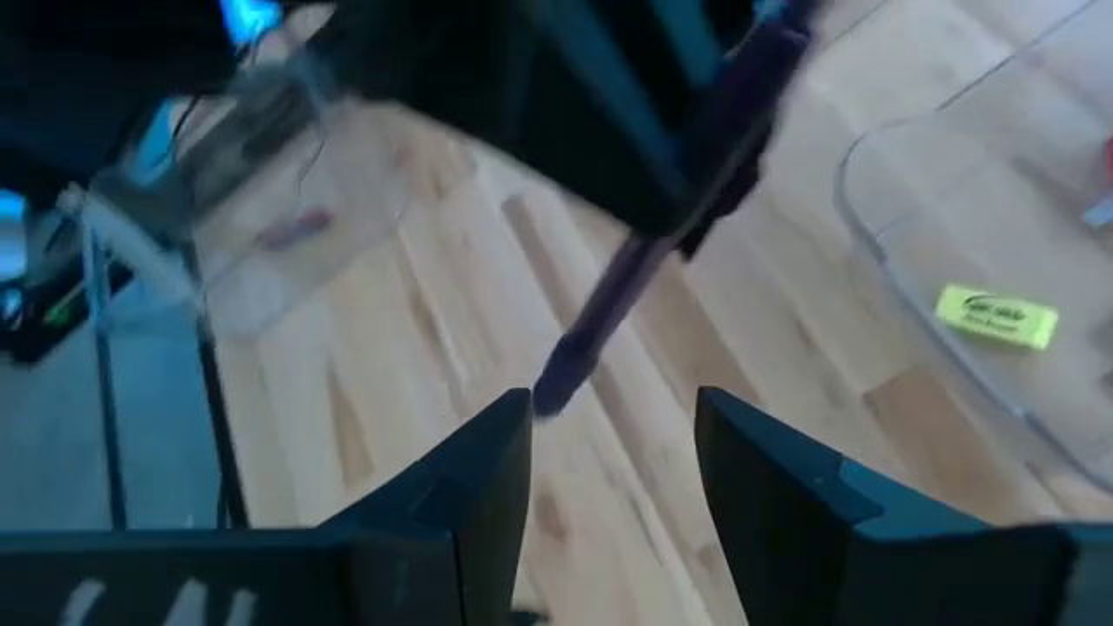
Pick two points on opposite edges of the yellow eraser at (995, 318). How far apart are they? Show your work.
Actual span ≈ 2.1 cm
Edges: (991, 336), (1001, 296)
Span in the image = √((1001 − 991)² + (336 − 296)²) = 41 px
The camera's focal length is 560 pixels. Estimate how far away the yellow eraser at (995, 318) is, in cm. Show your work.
Distance = focal length × actual span ÷ span in the image = 560 × 2.1 ÷ 41 = 28.7 cm
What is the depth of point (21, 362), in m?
0.639
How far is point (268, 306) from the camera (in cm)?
51.1
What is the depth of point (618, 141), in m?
0.097
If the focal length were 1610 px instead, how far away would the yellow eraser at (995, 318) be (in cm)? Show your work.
Distance = focal length × actual span ÷ span in the image = 1610 × 2.1 ÷ 41 = 82.5 cm
